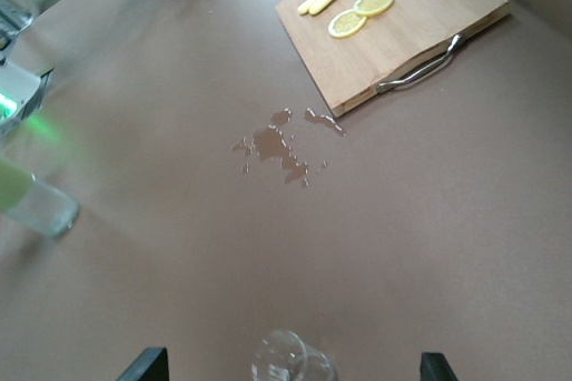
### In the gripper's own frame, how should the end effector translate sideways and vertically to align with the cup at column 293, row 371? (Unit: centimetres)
left 1.6; down 10.9

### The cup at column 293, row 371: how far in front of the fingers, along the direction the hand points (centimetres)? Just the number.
19.6

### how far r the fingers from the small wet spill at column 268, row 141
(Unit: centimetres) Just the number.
44.0

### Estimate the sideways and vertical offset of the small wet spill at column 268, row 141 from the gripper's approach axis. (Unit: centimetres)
left 6.2; up 9.5

